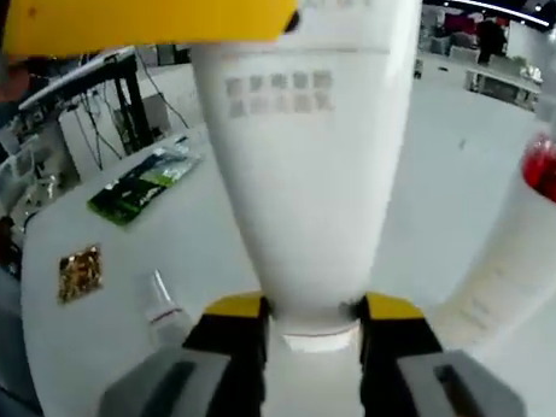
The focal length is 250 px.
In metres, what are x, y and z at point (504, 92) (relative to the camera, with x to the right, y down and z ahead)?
(2.270, -1.136, 1.570)

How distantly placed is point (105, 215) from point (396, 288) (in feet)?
1.032

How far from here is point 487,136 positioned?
0.338 meters

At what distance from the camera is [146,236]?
0.229 meters

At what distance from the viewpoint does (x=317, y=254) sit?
6.8cm

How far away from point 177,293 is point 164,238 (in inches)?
2.70

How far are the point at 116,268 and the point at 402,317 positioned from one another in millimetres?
230

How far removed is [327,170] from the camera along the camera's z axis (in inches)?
2.00

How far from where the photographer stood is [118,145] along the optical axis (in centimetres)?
147.8

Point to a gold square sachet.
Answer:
[80,271]

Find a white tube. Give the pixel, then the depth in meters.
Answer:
(304,141), 0.047 meters

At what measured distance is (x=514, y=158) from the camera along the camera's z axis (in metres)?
0.273

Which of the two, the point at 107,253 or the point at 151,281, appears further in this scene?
the point at 107,253

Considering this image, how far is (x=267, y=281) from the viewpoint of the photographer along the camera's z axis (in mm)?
84

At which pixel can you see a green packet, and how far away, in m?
(141, 183), 0.305 m

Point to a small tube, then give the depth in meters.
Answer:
(162, 304), 0.138 meters

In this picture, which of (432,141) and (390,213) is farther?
(432,141)

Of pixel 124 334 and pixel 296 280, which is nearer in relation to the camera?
pixel 296 280

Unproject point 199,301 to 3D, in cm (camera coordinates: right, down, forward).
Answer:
(-5.8, 6.9, 17.0)

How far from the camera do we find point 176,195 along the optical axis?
0.278 meters
